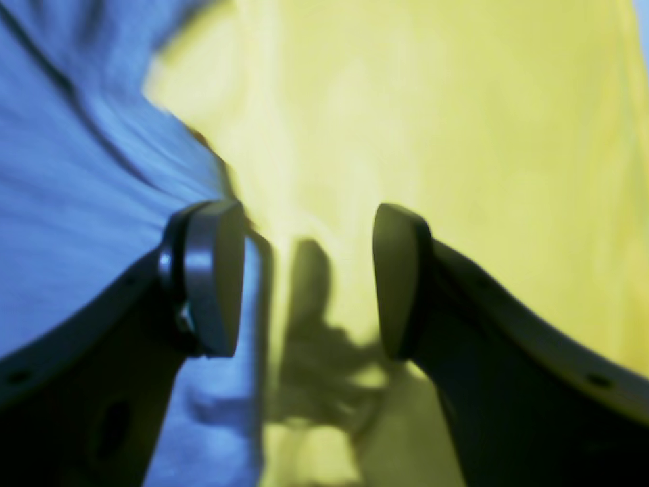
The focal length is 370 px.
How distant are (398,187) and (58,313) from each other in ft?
0.592

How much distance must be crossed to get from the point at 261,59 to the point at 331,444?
19.6 centimetres

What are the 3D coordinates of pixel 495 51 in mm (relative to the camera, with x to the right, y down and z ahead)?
(87, -99, 195)

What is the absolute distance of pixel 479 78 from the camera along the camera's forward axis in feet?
0.638

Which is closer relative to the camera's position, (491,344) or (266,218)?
(491,344)

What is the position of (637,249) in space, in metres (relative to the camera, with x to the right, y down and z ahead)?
(0.167, 0.003, 0.206)

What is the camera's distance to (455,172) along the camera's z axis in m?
0.194

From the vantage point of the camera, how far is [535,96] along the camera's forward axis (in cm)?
19.8

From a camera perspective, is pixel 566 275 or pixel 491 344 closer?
pixel 491 344

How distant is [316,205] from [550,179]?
12.4cm

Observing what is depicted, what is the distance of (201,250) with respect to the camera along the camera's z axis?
82 mm

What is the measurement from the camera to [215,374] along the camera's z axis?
0.599 feet

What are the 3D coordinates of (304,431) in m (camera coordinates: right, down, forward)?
(-0.010, 0.095, 0.187)

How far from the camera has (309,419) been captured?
0.187m

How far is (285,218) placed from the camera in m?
0.184

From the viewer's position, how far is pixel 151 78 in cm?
17.5

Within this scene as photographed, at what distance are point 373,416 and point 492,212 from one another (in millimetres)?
121

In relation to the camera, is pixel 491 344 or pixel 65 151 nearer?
pixel 491 344

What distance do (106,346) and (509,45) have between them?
8.80 inches

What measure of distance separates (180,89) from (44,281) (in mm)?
115

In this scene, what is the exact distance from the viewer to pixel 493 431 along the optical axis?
0.224 feet
